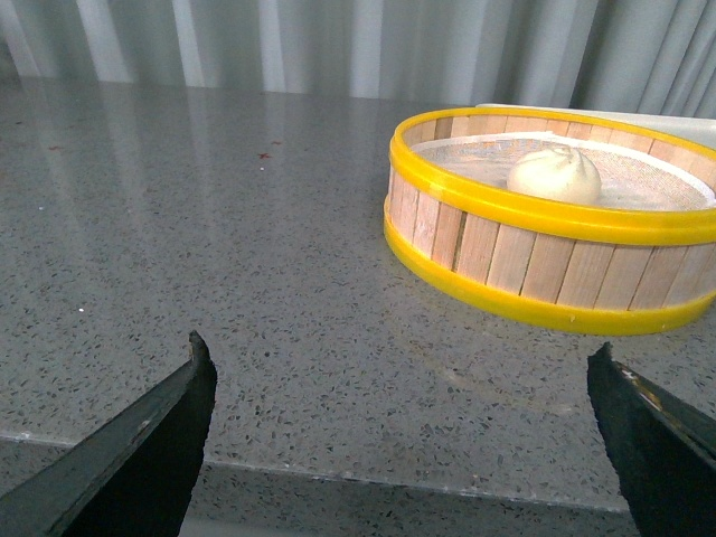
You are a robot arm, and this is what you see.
If you measured from the camera, would the point at (179, 39) or the basket at (537, 270) be closer? Answer in JSON. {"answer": "basket at (537, 270)"}
